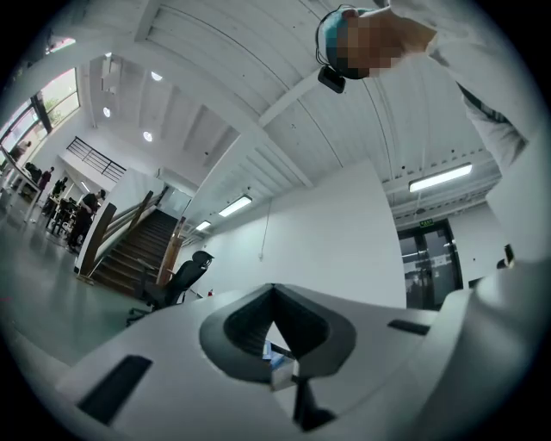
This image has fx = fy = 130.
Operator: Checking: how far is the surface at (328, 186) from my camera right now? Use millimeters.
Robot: Somewhere near 1853 mm.
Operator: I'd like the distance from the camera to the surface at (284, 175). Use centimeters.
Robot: Depth: 216.9 cm.
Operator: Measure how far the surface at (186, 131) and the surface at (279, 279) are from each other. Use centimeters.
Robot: I'd say 650.7 cm.
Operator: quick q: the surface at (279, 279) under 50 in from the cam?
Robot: No
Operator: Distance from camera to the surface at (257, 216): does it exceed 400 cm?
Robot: No
